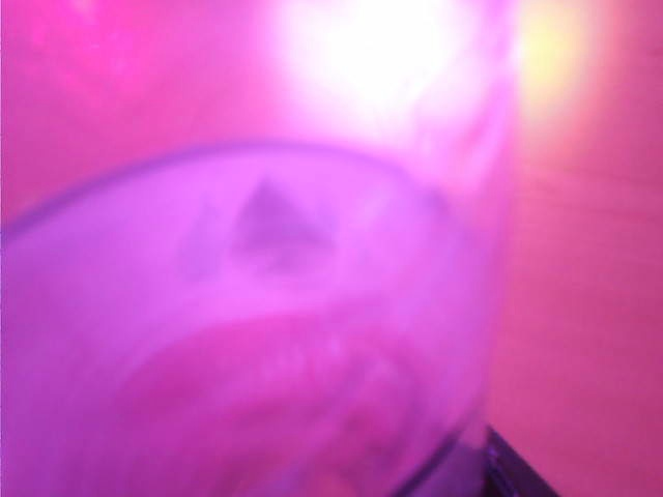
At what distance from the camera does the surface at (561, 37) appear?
38.0 cm
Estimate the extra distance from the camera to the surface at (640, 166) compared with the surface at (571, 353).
7.5 cm
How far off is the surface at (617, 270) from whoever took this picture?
21.1 cm
